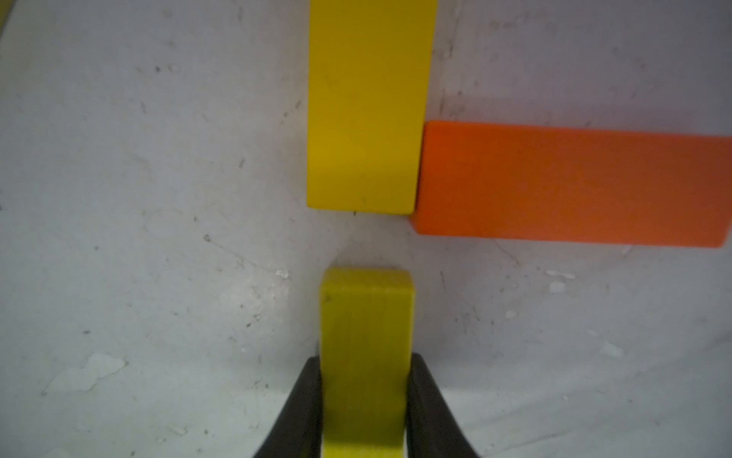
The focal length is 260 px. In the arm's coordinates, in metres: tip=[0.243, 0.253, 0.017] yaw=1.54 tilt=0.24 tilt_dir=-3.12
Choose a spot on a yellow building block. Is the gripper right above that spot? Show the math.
Yellow building block: at (366, 316)
Spot straight below the gripper: (363, 372)
Gap right in the picture ~ 0.001 m
Gap up in the picture ~ 0.028 m
Picture right, in the arm's axes = (cos(yaw), sin(yaw)) = (cos(1.54), sin(1.54)) = (0.031, 1.000)
Picture up, in the arm's axes = (-sin(yaw), cos(yaw)) = (-1.000, 0.031)
Move = gap right * picture right + gap up * picture up = 0.001 * (0.031, 1.000) + 0.028 * (-1.000, 0.031) = (-0.028, 0.002) m
Goal = tip + move = (0.243, 0.253) + (-0.028, 0.002) = (0.215, 0.255) m
Length of the move = sqrt((-0.028)**2 + 0.002**2) = 0.028 m
Lined up (within 0.02 m)? 0.028 >= 0.02, so no
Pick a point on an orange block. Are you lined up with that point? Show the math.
Orange block: at (573, 183)
Spot straight below the gripper: (363, 372)
Gap right in the picture ~ 0.057 m
Gap up in the picture ~ 0.066 m
Picture right, in the arm's axes = (cos(yaw), sin(yaw)) = (cos(1.54), sin(1.54)) = (0.031, 1.000)
Picture up, in the arm's axes = (-sin(yaw), cos(yaw)) = (-1.000, 0.031)
Move = gap right * picture right + gap up * picture up = 0.057 * (0.031, 1.000) + 0.066 * (-1.000, 0.031) = (-0.064, 0.059) m
Goal = tip + move = (0.243, 0.253) + (-0.064, 0.059) = (0.179, 0.312) m
Length of the move = sqrt((-0.064)**2 + 0.059**2) = 0.087 m
Lined up (within 0.02 m)? 0.087 >= 0.02, so no
